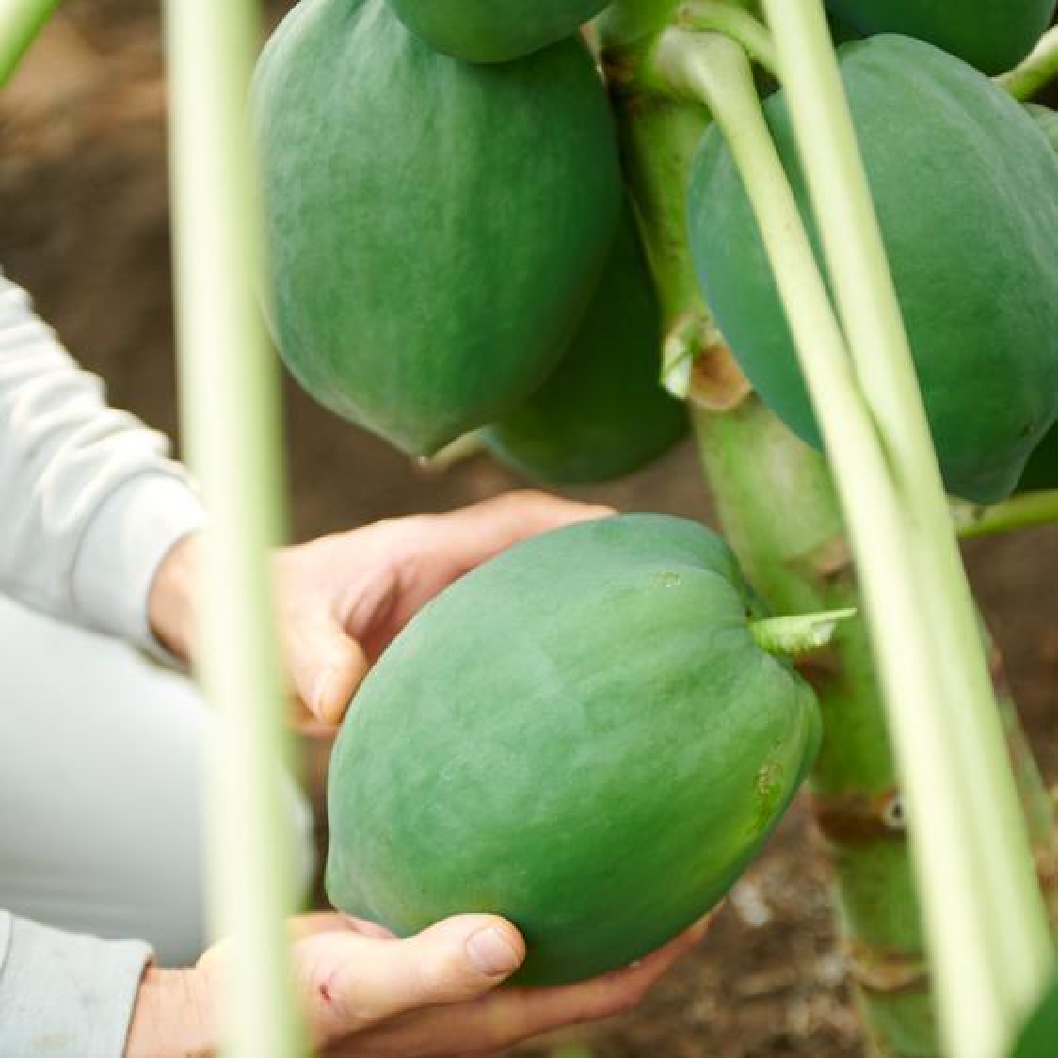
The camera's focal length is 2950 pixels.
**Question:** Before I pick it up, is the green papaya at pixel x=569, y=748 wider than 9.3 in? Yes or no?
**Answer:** No

